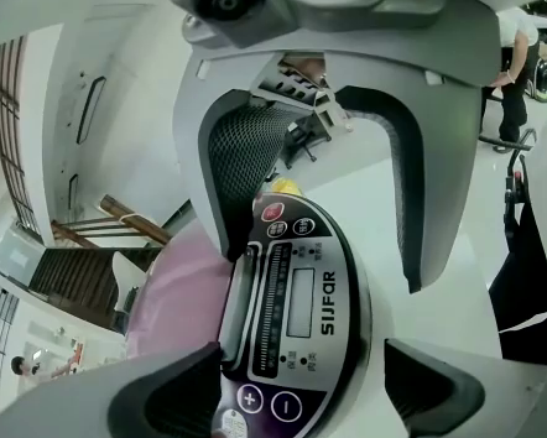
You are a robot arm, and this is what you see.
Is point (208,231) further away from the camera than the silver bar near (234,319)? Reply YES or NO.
YES.
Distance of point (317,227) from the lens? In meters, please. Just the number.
0.126
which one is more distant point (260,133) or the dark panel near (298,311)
point (260,133)
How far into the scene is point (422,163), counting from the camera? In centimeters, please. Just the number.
6.3
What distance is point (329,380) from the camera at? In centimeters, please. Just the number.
6.4
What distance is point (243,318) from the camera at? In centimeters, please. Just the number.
10.0
